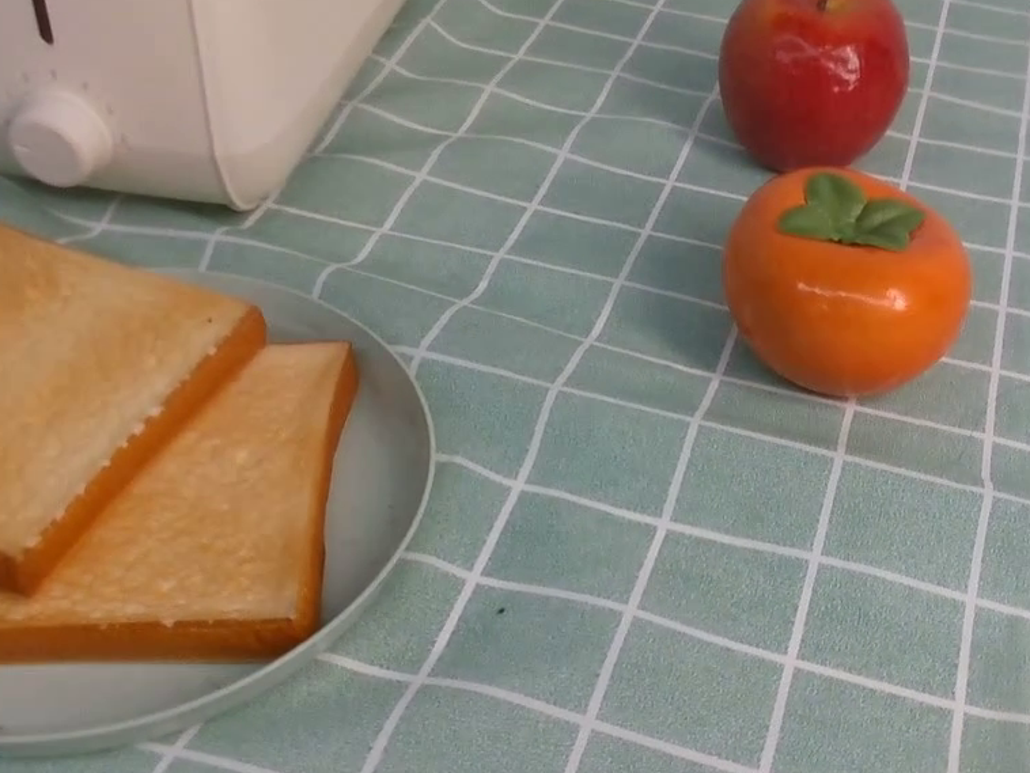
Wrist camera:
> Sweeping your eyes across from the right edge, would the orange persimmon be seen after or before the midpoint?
Before
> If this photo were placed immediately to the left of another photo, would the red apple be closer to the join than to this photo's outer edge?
Yes
